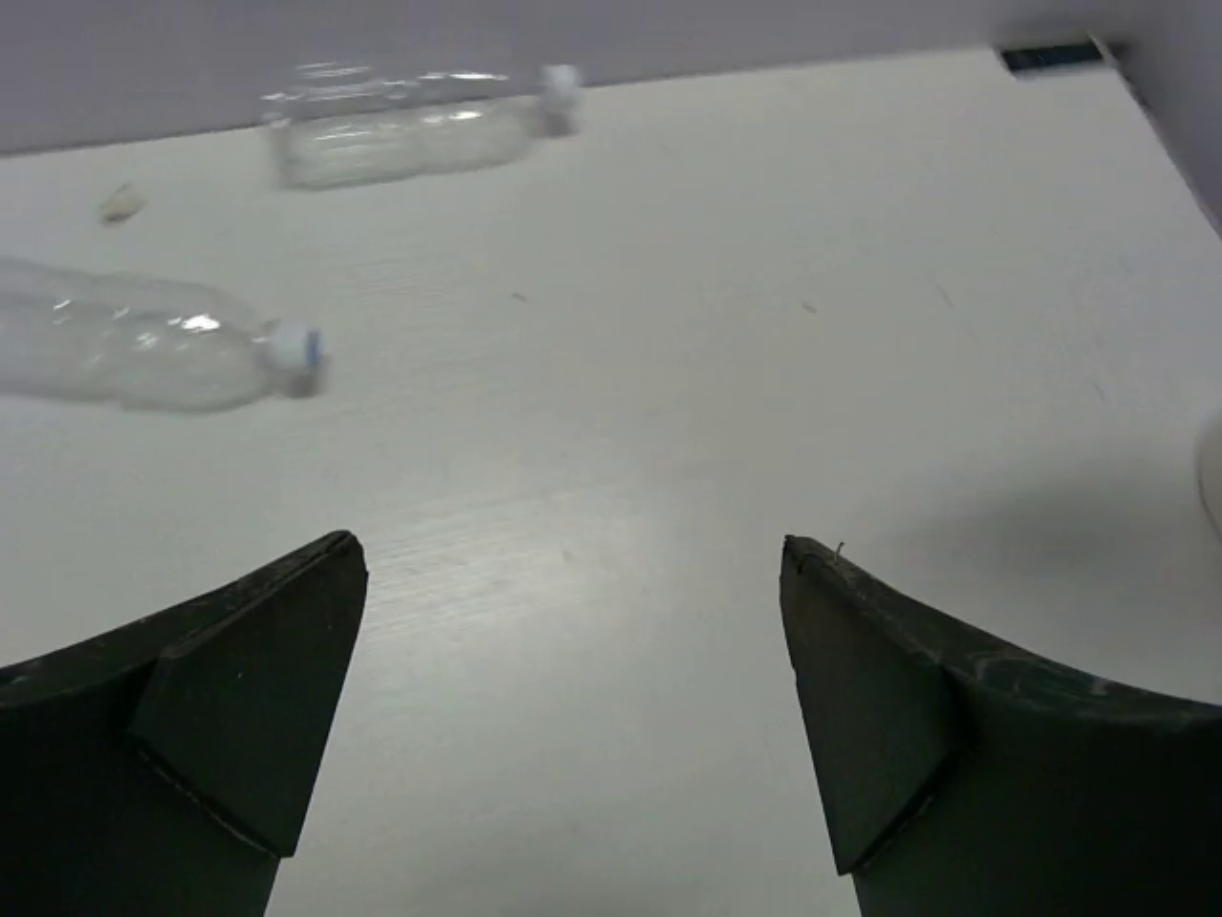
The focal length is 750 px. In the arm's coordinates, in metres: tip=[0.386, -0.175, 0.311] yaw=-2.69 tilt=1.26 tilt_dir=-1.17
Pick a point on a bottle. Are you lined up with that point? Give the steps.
Bottle: at (138, 342)
Spot straight below the gripper: (501, 682)
Offset right in the picture ~ -0.231 m
Offset up in the picture ~ 0.193 m
Picture right, in the arm's axes = (cos(yaw), sin(yaw)) = (cos(-2.69), sin(-2.69)) = (-0.900, -0.436)
Picture up, in the arm's axes = (-sin(yaw), cos(yaw)) = (0.436, -0.900)
Move = offset right * picture right + offset up * picture up = -0.231 * (-0.900, -0.436) + 0.193 * (0.436, -0.900) = (0.292, -0.073) m
Target = tip + move = (0.386, -0.175) + (0.292, -0.073) = (0.678, -0.248) m
Length of the move = sqrt(0.292**2 + (-0.073)**2) = 0.301 m
Lined up (within 0.02 m)? 0.301 >= 0.02, so no
